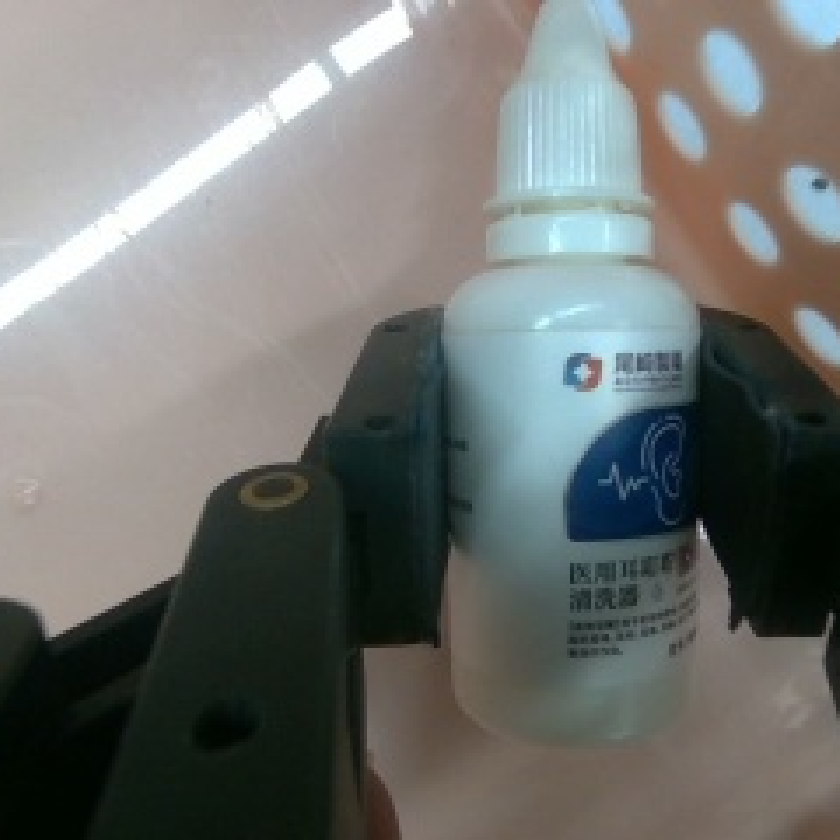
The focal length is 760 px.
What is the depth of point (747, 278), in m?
0.09
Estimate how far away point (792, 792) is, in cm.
12.3
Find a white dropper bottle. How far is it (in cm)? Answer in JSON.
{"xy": [568, 323], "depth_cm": 7.4}
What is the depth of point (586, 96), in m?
0.08
